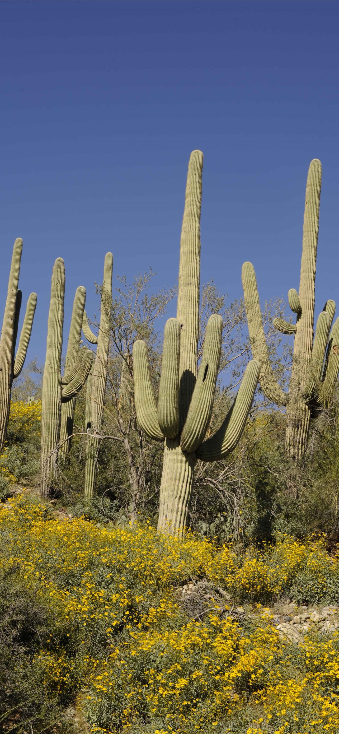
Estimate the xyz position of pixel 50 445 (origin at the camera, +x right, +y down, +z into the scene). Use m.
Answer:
(-2.75, 1.82, 14.44)

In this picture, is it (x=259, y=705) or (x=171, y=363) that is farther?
(x=171, y=363)

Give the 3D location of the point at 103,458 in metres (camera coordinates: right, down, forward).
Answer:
(-1.57, 2.17, 14.91)

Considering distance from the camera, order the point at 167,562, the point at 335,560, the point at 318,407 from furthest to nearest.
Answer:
the point at 318,407 → the point at 335,560 → the point at 167,562

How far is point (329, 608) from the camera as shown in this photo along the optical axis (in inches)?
345

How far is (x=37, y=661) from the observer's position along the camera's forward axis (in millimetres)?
6336

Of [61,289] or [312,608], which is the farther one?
[61,289]

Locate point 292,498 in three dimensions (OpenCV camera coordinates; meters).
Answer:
(2.53, 2.70, 12.80)

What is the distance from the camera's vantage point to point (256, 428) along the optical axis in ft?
48.4

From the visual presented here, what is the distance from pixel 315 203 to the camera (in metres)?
14.5

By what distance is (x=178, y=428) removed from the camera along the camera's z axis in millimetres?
9742

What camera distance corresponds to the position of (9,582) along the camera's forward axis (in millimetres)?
7012

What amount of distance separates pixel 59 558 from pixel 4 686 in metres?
2.72

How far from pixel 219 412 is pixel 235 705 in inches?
321

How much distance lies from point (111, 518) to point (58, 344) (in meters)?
4.43

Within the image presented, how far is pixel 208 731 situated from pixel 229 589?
10.7 ft

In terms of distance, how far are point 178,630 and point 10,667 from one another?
1978 millimetres

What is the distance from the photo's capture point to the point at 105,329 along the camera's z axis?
14148 millimetres

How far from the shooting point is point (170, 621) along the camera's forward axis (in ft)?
24.3

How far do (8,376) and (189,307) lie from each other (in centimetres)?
763

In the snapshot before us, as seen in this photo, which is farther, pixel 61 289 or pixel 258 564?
pixel 61 289

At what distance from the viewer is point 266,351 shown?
14344 mm

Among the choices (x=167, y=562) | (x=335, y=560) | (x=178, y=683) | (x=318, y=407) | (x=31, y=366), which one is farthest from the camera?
(x=31, y=366)
